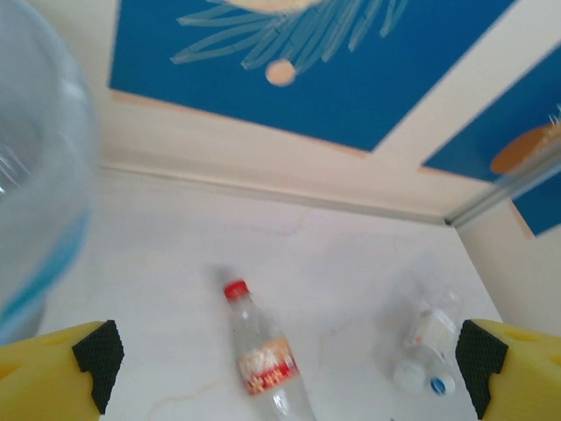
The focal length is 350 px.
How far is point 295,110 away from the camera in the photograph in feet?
1.600

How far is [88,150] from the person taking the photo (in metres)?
0.172

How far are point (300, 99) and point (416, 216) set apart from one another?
1.585ft

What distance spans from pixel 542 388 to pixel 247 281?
1.458ft

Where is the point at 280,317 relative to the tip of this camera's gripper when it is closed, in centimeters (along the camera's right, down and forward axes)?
(-0.3, 11.6, 39.2)

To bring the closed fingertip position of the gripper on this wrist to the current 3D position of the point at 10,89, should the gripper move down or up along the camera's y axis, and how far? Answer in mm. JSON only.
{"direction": "up", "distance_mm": 119}

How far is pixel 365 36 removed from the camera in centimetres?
41.1

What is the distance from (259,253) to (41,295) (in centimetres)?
36.3

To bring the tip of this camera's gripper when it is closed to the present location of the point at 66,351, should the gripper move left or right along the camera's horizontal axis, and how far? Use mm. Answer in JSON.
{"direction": "left", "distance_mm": 48}

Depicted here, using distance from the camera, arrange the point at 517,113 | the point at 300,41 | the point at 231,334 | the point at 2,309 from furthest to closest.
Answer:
the point at 517,113 > the point at 231,334 > the point at 300,41 > the point at 2,309

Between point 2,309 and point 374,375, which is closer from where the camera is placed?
point 2,309

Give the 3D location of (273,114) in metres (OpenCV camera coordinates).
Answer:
(-0.011, -0.134, 0.486)

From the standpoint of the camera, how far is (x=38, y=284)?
0.178m

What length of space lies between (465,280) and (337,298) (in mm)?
365

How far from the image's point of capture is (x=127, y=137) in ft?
1.538

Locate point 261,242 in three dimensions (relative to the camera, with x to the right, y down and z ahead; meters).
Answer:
(-0.030, 0.051, 0.543)

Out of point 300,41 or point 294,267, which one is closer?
point 300,41

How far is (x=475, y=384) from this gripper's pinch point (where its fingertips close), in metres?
0.049

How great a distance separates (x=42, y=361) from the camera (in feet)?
0.226

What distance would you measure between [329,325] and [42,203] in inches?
17.53

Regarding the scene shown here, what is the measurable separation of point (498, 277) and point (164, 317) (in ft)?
2.413

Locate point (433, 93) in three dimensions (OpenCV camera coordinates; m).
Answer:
(0.227, -0.174, 0.510)

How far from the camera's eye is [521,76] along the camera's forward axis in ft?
1.691

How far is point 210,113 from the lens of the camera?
46.4cm

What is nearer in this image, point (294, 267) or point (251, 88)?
point (251, 88)

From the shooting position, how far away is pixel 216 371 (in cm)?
40.5

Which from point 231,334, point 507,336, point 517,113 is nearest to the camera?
point 507,336
